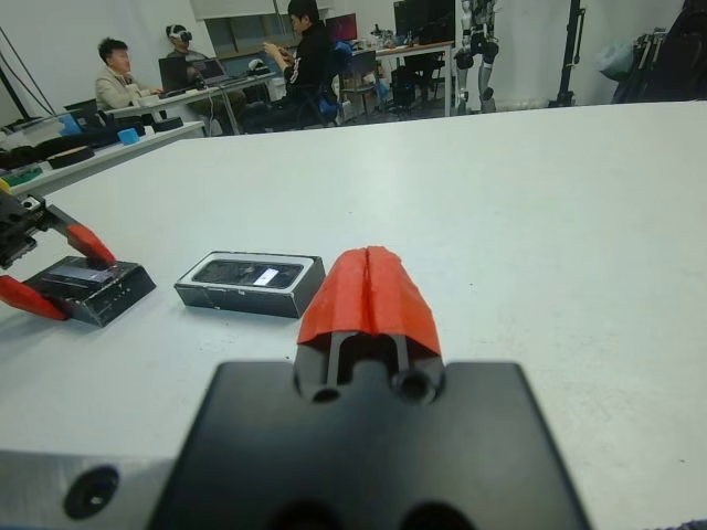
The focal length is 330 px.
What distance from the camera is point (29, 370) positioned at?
8.87 inches

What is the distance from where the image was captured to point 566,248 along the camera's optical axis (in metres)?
0.242

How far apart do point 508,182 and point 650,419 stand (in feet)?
0.861

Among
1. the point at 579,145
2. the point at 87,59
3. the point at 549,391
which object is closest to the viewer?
the point at 549,391

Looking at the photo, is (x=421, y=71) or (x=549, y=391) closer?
(x=549, y=391)

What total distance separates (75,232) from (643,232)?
44.3 cm

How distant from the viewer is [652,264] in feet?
0.707

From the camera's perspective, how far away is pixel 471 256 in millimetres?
253

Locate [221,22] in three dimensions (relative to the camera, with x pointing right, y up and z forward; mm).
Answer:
(-1329, 2452, 3029)

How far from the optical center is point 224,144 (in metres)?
0.698

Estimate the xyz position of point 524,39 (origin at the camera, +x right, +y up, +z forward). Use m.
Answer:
(1.209, 1.868, 2.465)

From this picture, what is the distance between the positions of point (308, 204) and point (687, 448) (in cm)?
35.9

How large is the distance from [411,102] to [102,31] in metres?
2.493

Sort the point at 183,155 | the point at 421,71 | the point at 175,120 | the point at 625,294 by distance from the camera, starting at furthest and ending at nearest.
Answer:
the point at 421,71, the point at 175,120, the point at 183,155, the point at 625,294

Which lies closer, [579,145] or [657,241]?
[657,241]

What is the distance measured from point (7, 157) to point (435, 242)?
1285 mm

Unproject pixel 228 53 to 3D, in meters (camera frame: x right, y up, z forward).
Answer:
(-1.312, 2.240, 3.153)

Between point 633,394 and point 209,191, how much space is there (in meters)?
0.514

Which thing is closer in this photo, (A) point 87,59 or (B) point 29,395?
(B) point 29,395

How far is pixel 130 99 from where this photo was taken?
86.59 inches

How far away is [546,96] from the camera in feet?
8.534

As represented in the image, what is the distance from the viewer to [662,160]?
0.326 meters

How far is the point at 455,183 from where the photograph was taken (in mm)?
362
